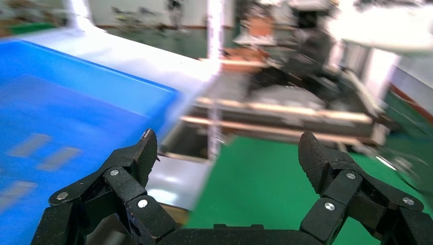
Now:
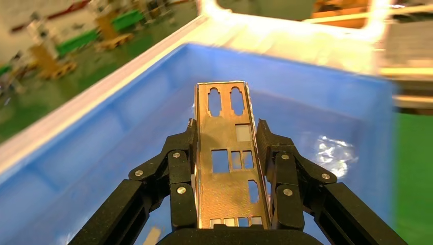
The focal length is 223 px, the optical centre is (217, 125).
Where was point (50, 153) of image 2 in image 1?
out of view
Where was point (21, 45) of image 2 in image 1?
out of view
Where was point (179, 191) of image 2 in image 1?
on the gripper
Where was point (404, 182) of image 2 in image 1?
[230, 192]
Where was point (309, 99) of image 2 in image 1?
[126, 105]
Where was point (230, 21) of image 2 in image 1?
[98, 37]
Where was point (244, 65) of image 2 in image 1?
[73, 69]
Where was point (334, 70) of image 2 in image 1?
[137, 78]
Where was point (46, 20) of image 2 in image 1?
out of view
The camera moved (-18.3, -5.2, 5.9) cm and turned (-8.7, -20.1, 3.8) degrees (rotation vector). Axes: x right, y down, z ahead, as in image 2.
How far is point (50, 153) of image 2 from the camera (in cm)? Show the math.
Same point in image 1: out of view, so can't triangulate
Estimated depth ≈ 33.1 cm
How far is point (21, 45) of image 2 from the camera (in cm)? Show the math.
Same point in image 1: out of view, so can't triangulate
Estimated depth ≈ 318.3 cm
